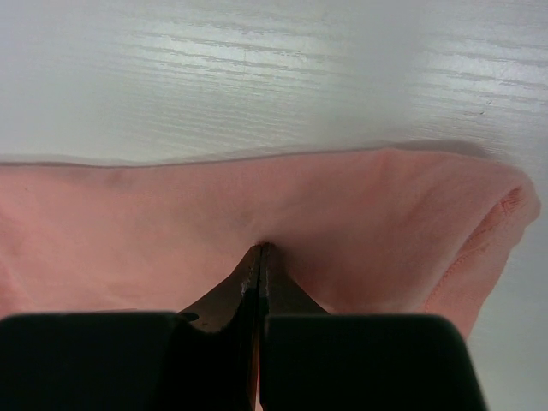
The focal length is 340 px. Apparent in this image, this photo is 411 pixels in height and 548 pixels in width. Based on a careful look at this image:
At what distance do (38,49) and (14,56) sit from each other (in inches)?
0.58

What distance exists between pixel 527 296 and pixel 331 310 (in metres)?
0.078

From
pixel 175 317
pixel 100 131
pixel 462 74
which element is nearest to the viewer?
pixel 175 317

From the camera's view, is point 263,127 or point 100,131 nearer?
point 263,127

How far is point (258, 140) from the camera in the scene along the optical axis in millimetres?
134

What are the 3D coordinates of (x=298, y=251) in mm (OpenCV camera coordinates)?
(10, 19, 151)

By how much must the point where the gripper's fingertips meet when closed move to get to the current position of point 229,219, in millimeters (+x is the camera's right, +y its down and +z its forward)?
(-15, -14, 4)

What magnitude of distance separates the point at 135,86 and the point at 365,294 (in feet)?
0.432

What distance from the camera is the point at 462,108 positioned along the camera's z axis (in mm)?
110

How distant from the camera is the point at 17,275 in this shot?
8.07 inches

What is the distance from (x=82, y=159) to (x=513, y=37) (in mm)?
178

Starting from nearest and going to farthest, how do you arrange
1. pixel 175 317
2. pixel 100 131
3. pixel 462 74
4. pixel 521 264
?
pixel 175 317 → pixel 462 74 → pixel 521 264 → pixel 100 131

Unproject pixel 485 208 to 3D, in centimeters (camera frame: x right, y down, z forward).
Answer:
(7.6, 0.0, 12.1)

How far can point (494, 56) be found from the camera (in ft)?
0.334

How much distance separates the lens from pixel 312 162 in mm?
132

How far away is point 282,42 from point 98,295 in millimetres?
171

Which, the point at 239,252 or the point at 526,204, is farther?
the point at 239,252

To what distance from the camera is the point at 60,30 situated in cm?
13.6

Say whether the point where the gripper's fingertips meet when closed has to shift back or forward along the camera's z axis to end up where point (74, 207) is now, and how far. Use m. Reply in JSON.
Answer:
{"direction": "forward", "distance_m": 0.023}

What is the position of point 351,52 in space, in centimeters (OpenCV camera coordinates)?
(2.5, -5.2, 11.1)

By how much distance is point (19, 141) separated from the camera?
169mm

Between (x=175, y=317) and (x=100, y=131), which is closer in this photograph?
(x=175, y=317)

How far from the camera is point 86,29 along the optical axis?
0.435 feet

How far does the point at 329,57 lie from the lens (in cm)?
11.4

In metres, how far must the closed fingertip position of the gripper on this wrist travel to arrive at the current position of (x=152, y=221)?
0.056

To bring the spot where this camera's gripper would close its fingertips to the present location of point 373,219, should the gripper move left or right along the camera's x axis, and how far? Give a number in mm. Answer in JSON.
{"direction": "right", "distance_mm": 44}

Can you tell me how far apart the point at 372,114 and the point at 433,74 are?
22 mm
